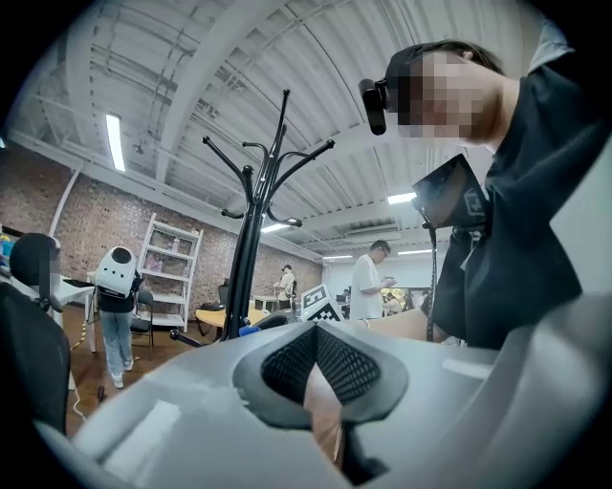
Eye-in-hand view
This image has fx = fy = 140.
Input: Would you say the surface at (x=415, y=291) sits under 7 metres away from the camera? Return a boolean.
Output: True
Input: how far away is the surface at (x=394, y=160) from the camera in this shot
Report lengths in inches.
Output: 66.9 inches from the camera.
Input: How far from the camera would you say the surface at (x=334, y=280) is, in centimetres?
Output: Around 521.9 centimetres.
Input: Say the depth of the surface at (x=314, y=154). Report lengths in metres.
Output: Its depth is about 0.308 metres.
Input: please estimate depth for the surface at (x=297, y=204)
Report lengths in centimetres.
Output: It's about 314.1 centimetres away.
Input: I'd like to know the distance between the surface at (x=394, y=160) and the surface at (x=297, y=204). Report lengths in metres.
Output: Estimated: 2.078 metres.
